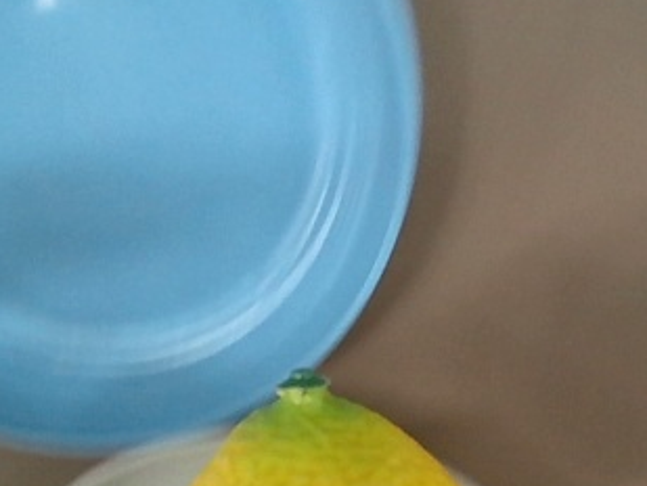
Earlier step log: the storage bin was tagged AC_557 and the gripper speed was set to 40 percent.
Q: camera to pixel <231, 189> distance pls
A: Approx. 23.4 centimetres.
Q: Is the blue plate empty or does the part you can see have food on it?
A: The visible part is empty
Q: Say the depth of the blue plate at pixel <49, 120>.
A: Approx. 23.6 centimetres.
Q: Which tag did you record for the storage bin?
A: AC_557
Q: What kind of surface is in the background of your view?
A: It is a plain, brownish surface with soft shadows on it.
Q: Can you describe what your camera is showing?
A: A blue plate fills the upper left, with a yellow fruit-like object with a green tip at the bottom edge, partly covering something pale, against a brownish background.
